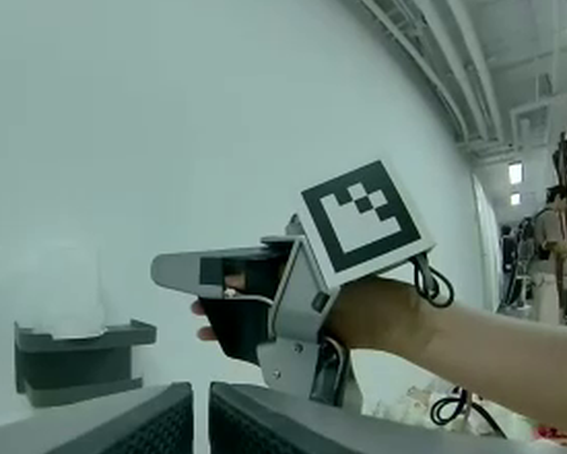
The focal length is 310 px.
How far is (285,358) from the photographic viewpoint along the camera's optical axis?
188 millimetres

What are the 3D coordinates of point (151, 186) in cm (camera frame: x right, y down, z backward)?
(-22.1, -7.0, -49.1)

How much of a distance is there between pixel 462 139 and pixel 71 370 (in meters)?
3.987

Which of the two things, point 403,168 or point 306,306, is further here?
point 403,168

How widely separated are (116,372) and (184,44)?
2.147ft

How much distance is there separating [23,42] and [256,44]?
0.608 metres

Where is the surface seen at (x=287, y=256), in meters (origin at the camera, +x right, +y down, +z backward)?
(0.003, 0.019, -0.196)

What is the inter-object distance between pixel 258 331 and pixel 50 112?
435 mm

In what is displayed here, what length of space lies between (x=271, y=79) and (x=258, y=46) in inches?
4.06

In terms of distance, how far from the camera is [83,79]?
40.8cm

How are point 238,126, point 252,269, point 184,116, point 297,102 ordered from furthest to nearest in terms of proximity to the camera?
point 297,102 > point 238,126 > point 184,116 > point 252,269

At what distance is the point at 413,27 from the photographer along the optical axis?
1813 mm

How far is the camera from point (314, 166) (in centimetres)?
91.0

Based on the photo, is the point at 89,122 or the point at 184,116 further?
the point at 184,116

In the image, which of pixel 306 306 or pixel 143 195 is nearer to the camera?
pixel 306 306

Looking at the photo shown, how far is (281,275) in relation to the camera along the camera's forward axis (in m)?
0.198

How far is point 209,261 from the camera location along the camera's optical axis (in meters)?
0.199

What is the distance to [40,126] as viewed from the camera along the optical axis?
348 millimetres

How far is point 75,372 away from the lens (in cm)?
33.7

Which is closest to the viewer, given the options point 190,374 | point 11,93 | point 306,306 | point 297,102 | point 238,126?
point 306,306

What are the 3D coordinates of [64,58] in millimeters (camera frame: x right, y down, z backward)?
(-339, -282, -384)

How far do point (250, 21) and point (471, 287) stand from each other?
3153 millimetres

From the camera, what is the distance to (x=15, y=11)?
31.5 centimetres
